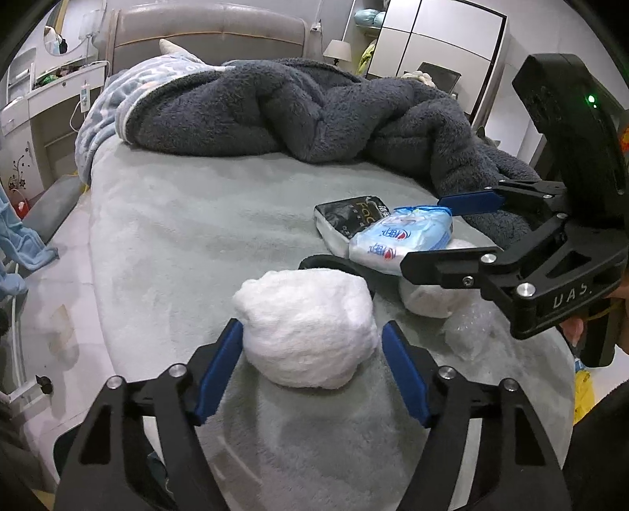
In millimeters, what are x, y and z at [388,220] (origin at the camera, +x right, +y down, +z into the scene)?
(55, -29, 169)

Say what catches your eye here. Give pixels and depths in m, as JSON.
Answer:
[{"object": "crumpled white wad", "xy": [309, 327], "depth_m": 0.102}, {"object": "bed", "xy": [189, 235], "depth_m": 0.176}]

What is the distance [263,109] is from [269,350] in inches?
11.21

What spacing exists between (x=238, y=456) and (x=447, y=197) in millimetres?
230

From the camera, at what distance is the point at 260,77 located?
0.222 meters

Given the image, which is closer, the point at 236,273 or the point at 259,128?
the point at 236,273

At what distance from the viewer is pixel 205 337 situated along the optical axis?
12.7cm

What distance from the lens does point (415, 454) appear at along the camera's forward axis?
0.297 ft

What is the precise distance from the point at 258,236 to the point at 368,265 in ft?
0.287

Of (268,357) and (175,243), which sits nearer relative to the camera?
(268,357)

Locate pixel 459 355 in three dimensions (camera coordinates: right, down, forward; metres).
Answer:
(0.104, 0.068, 0.138)

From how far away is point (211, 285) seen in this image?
15.1 centimetres

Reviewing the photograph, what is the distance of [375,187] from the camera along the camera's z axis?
288 mm

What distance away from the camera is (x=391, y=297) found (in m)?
0.169

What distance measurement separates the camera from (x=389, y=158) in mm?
343

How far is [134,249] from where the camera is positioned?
0.162 meters

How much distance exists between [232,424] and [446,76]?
2.215m

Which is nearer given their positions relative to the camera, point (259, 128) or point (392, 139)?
point (259, 128)
